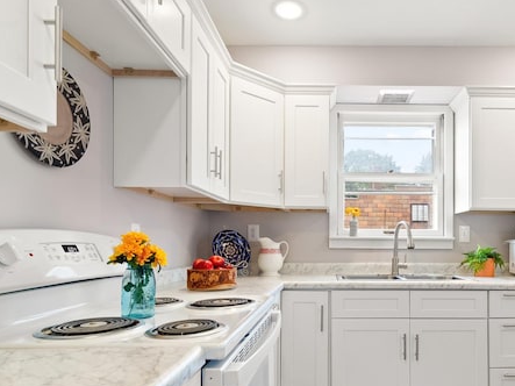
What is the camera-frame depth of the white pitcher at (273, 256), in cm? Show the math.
Edges: (267, 237), (267, 276)
Real size across the line of sight ≈ 26.1 cm
Apparent size = 276 − 237 = 39 px
Focal length ≈ 430 px
Depth = focal length × real size ÷ apparent size = 430 × 26.1 ÷ 39 = 287.8 cm
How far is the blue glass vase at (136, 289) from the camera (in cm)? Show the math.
Edges: (140, 267), (137, 319)
Real size across the line of sight ≈ 15.7 cm
Apparent size = √((140 − 137)² + (319 − 267)²) = 52 px
Depth = focal length × real size ÷ apparent size = 430 × 15.7 ÷ 52 = 129.8 cm
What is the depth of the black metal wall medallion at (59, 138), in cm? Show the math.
Edges: (77, 83), (25, 150)
Real size across the line of sight ≈ 29.2 cm
Apparent size = √((77 − 25)² + (150 − 83)²) = 85 px
Depth = focal length × real size ÷ apparent size = 430 × 29.2 ÷ 85 = 147.7 cm
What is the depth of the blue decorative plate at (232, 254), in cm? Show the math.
Edges: (238, 232), (239, 274)
Real size across the line of sight ≈ 28.9 cm
Apparent size = √((239 − 238)² + (274 − 232)²) = 42 px
Depth = focal length × real size ÷ apparent size = 430 × 28.9 ÷ 42 = 295.9 cm
